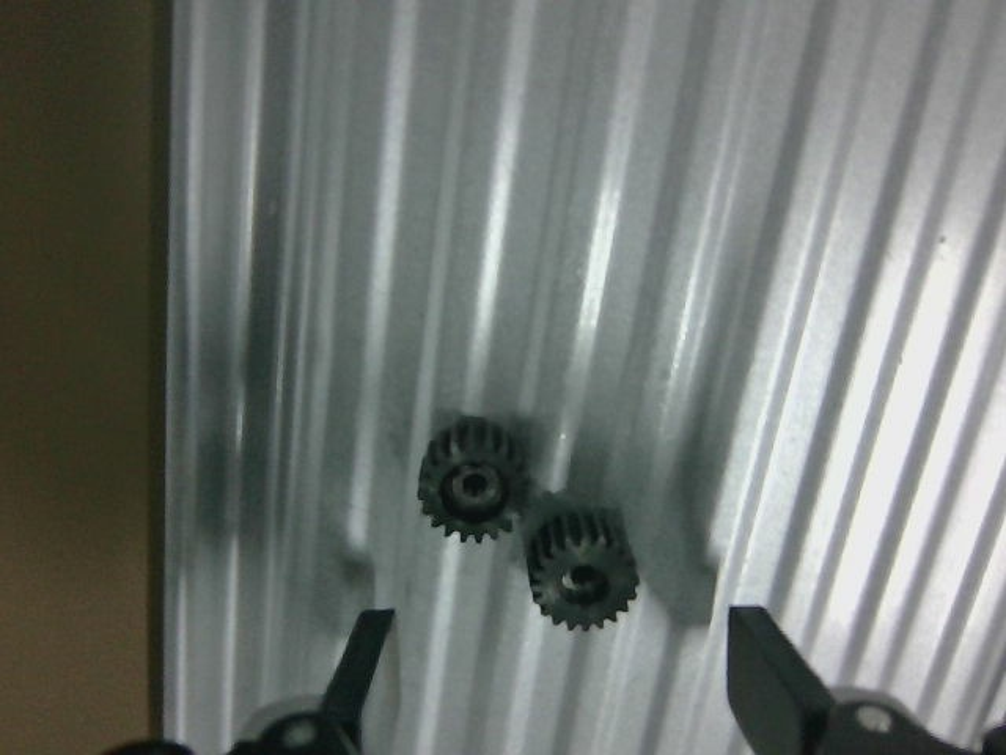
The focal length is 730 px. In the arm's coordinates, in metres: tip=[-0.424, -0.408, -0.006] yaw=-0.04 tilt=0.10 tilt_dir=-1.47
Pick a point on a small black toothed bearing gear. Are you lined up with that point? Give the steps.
Small black toothed bearing gear: pixel (473, 475)
Going straight down, the gripper lands at: (559, 640)
Offset right in the picture: about -0.017 m
Offset up in the picture: about 0.043 m
Picture right, in the arm's axes = (cos(yaw), sin(yaw)) = (cos(-0.04), sin(-0.04)) = (0.999, -0.040)
Picture up, in the arm's axes = (-sin(yaw), cos(yaw)) = (0.040, 0.999)
Move = offset right * picture right + offset up * picture up = -0.017 * (0.999, -0.040) + 0.043 * (0.040, 0.999) = (-0.015, 0.044) m
Goal = tip + move = (-0.424, -0.408) + (-0.015, 0.044) = (-0.439, -0.364) m
Distance to move = sqrt((-0.015)^2 + 0.044^2) = 0.046 m
Lined up (within 0.02 m)? 0.046 >= 0.02, so no
